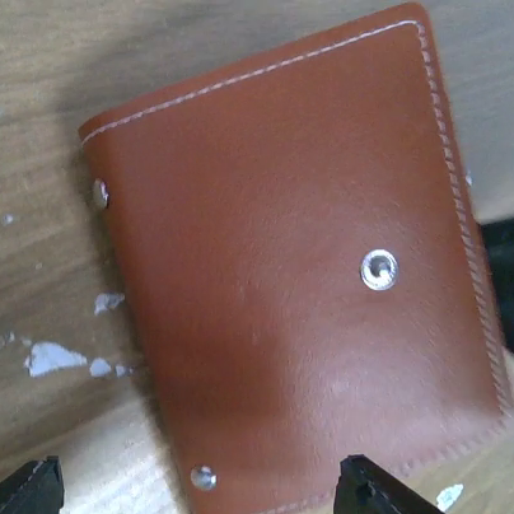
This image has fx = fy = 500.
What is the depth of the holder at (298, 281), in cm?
11.5
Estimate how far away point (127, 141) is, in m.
0.107
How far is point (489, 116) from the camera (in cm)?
21.8
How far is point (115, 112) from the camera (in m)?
0.107
